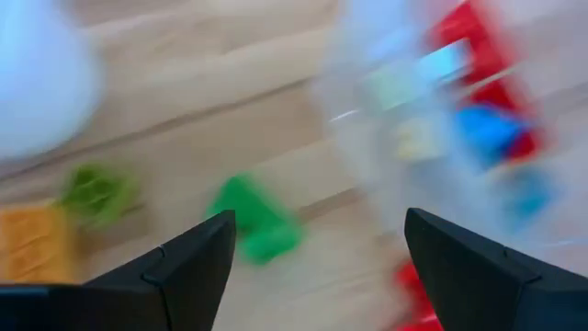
Question: From the wrist cam's point of view, where is the green block at pixel <268, 228> relative to the gripper's aim, horizontally and vertically? No need to be exact.
Answer: Left by 3 cm, then down by 5 cm

Question: fingertips to the green block at pixel <268, 228>, forward component along the gripper's axis only? No need to be exact.
Answer: ~7 cm

